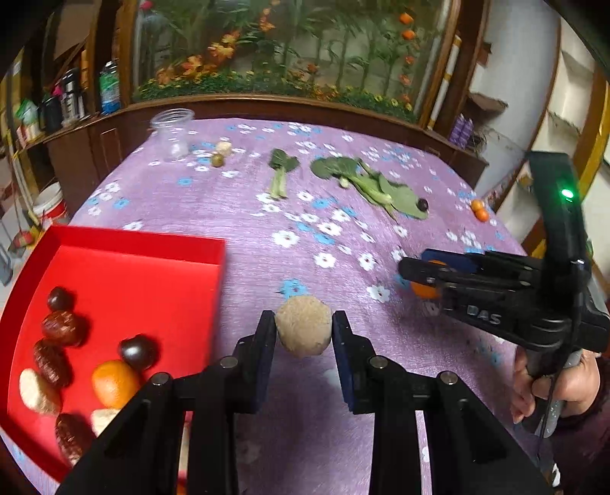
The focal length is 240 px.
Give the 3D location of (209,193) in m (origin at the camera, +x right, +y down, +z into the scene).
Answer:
(-0.129, -0.086, 0.294)

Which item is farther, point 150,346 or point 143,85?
point 143,85

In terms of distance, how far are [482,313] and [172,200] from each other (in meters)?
0.341

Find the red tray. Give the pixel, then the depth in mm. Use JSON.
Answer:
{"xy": [134, 244], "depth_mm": 183}

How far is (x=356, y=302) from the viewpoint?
214 mm

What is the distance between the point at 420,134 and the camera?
47.96 inches

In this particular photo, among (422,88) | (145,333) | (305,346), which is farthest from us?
(422,88)

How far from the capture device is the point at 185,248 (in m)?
0.195

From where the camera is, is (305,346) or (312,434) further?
(312,434)

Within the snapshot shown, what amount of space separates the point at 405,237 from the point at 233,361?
11.22 inches

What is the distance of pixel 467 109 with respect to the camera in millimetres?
1068

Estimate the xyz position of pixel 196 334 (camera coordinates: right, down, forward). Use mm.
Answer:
(-84, 61, 163)

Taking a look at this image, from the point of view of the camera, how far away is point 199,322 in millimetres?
170

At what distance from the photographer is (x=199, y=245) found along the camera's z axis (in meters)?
0.195

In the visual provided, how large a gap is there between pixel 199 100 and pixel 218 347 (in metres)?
1.227

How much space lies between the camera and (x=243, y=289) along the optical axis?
203mm

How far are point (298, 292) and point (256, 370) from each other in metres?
0.140

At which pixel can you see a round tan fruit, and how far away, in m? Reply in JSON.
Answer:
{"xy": [303, 331], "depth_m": 0.108}

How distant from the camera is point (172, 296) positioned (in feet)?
0.584
